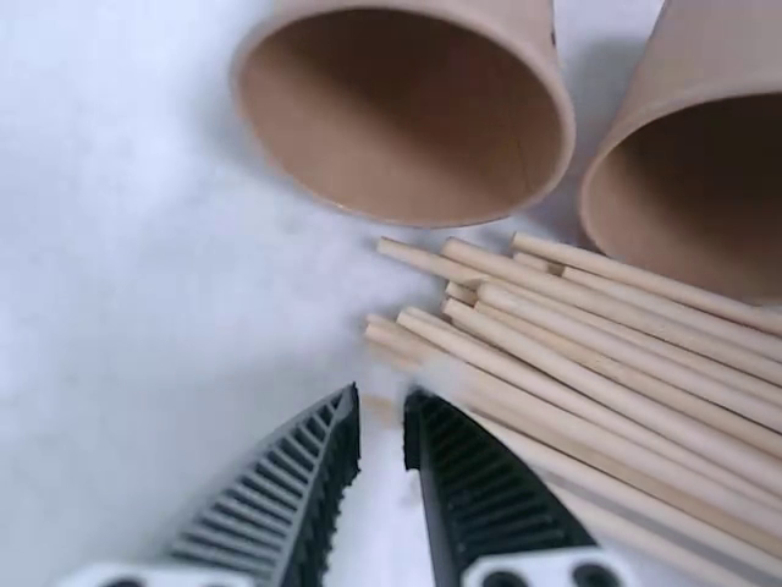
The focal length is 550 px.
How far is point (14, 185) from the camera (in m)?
0.157
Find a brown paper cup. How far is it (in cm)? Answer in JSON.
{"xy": [419, 113], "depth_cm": 16.3}
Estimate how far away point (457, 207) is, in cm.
15.0
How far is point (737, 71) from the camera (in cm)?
9.6
